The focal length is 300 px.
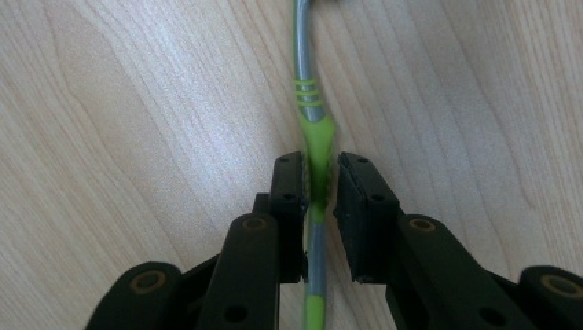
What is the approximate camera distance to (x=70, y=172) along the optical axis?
0.117 meters

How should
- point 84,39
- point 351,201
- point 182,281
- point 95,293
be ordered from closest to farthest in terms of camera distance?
point 182,281 → point 351,201 → point 84,39 → point 95,293

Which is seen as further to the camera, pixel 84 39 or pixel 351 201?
pixel 84 39

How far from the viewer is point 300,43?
100 millimetres

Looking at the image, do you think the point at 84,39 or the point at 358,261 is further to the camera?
the point at 84,39

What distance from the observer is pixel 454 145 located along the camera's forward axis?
11.2cm

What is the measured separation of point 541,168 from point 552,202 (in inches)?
0.63

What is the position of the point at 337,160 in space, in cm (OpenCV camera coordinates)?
(1.5, -0.1, 9.8)

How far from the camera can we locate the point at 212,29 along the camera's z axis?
0.103 m

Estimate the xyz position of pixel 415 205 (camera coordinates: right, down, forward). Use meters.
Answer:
(0.050, 0.016, 0.119)

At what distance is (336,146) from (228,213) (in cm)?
5.2

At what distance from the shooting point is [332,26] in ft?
0.335

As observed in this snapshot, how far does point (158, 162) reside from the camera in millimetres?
116

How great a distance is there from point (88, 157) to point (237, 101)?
0.063 metres

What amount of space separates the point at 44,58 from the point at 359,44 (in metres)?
0.112

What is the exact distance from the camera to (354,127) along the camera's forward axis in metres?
0.111

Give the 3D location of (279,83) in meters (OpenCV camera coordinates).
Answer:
(-0.004, -0.029, 0.107)

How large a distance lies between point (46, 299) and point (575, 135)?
0.227 m

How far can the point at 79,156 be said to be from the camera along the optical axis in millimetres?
115

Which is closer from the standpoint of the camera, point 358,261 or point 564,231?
point 358,261

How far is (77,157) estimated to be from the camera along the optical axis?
0.116 m

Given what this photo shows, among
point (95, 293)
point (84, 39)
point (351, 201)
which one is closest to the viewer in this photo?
point (351, 201)

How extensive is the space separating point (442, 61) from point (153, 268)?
0.357ft
